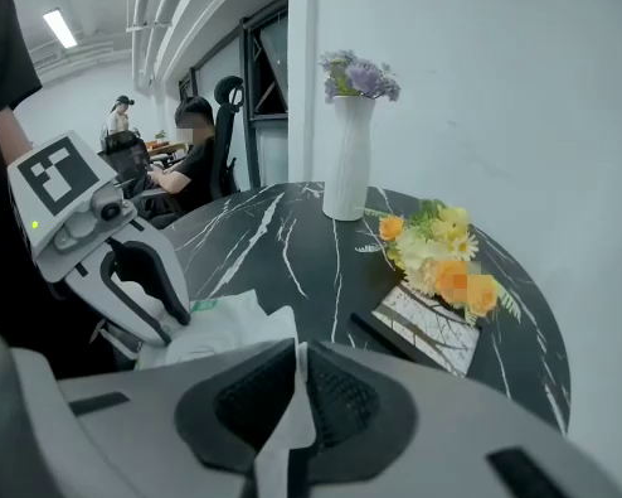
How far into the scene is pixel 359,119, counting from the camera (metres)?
It's roughly 0.293m from the lens.
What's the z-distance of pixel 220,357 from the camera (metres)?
The camera is 0.080m from pixel 220,357.
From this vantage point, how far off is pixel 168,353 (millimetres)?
123mm.
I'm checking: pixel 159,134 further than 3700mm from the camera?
no
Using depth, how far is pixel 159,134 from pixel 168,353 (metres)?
Estimated: 3.584m.
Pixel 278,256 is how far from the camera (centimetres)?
It's roughly 30.0cm from the lens.
